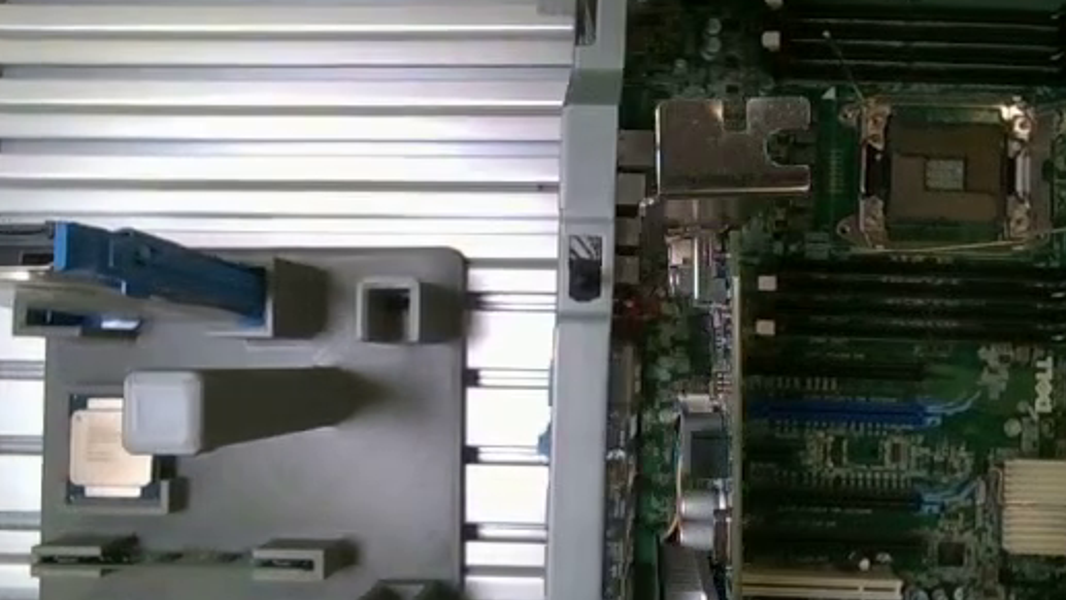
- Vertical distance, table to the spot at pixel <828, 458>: 0.9 inches
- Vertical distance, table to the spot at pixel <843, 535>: 0.9 inches
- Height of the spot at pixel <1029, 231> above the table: 1.1 inches
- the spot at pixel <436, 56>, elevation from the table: 0.0 inches
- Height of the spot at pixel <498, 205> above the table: 0.0 inches
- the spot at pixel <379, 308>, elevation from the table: 1.3 inches
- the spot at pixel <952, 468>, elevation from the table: 0.9 inches
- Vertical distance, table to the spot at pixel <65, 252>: 6.6 inches
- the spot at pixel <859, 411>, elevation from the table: 0.9 inches
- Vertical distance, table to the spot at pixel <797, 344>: 0.9 inches
